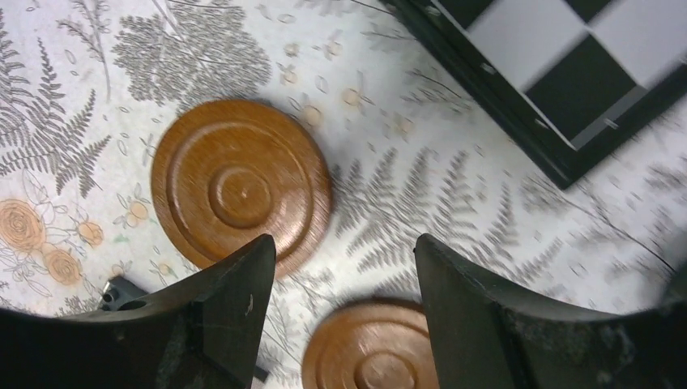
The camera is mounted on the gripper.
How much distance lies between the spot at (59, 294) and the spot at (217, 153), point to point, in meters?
approximately 0.178 m
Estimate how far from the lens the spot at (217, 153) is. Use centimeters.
approximately 19.9 cm
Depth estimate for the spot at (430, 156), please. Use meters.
approximately 0.191 m
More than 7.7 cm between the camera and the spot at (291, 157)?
yes
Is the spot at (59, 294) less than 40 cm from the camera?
yes
